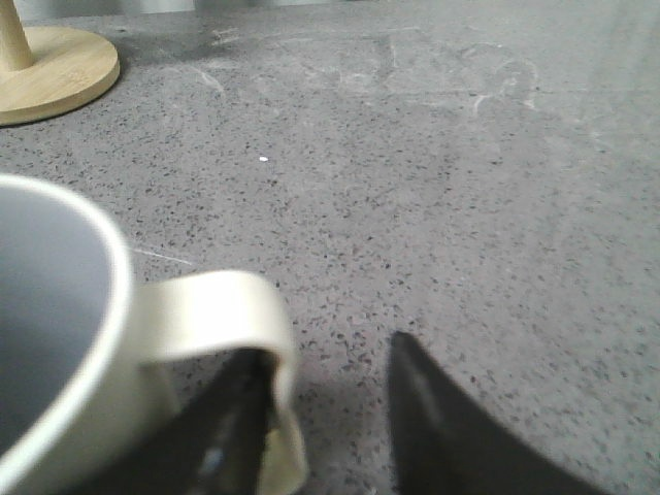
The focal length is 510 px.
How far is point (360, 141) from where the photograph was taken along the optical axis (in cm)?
29.3

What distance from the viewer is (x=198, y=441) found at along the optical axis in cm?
7.3

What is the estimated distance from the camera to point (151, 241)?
0.228 m

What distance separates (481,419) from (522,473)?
1.5 cm

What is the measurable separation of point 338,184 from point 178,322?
17.9cm

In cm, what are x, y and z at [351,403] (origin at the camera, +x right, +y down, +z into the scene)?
(0.8, 5.6, 17.0)

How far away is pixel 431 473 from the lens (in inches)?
3.52

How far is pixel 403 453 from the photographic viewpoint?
0.368 feet

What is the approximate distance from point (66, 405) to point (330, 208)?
18.7 centimetres

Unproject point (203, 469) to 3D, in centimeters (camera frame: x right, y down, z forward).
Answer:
(-1.7, 3.2, 7.0)

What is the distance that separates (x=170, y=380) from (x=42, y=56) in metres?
0.276

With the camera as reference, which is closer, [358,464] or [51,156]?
[358,464]

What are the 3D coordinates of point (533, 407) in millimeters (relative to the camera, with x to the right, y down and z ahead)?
(68, 57, 169)

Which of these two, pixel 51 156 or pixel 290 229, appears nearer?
pixel 290 229

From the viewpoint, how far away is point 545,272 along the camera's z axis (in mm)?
215

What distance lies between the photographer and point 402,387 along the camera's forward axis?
0.357ft

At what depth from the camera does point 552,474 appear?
2.54 inches

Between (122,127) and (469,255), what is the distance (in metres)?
0.214

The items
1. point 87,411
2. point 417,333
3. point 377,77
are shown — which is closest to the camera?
point 87,411

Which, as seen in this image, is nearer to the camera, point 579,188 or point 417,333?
point 417,333

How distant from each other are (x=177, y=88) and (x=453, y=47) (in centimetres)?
21.1

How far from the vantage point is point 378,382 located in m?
0.176

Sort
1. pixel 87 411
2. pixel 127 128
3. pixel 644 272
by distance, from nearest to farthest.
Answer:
pixel 87 411 → pixel 644 272 → pixel 127 128
